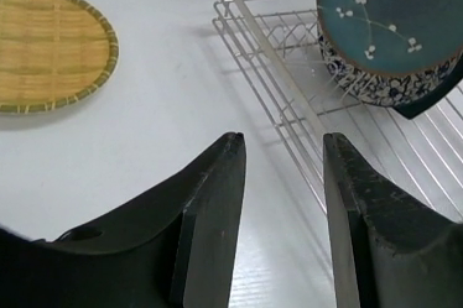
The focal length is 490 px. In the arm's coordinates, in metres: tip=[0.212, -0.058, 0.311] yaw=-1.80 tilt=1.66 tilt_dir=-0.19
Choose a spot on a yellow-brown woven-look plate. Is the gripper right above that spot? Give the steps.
Yellow-brown woven-look plate: pixel (6, 48)
Spot straight below the gripper: below the picture
Error right in the picture ~ -0.200 m
Error up in the picture ~ 0.276 m
Picture right, in the arm's axes = (cos(yaw), sin(yaw)) = (cos(-1.80), sin(-1.80)) = (-0.227, -0.974)
Picture up, in the arm's axes = (-sin(yaw), cos(yaw)) = (0.974, -0.227)
Move = error right * picture right + error up * picture up = -0.200 * (-0.227, -0.974) + 0.276 * (0.974, -0.227) = (0.314, 0.132) m
Target = tip + move = (0.212, -0.058) + (0.314, 0.132) = (0.526, 0.074) m
Distance to move = sqrt(0.314**2 + 0.132**2) = 0.341 m
Lined up (within 0.02 m)? 0.341 >= 0.02, so no
